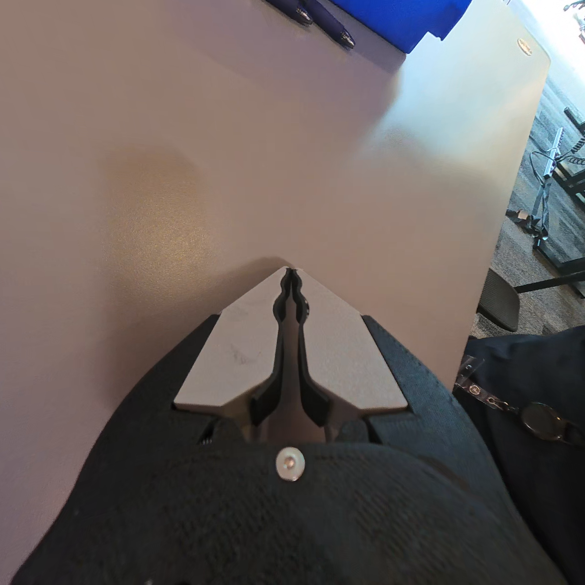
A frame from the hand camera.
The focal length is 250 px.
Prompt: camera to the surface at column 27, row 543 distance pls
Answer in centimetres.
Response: 9.0

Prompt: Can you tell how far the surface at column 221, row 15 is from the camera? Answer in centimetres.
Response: 19.0

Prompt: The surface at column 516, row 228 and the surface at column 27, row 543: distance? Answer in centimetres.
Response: 244.1

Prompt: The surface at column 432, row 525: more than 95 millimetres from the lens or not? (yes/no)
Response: No.

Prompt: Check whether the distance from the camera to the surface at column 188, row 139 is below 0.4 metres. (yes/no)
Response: Yes.

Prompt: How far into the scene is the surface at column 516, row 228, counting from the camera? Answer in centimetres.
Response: 175.5

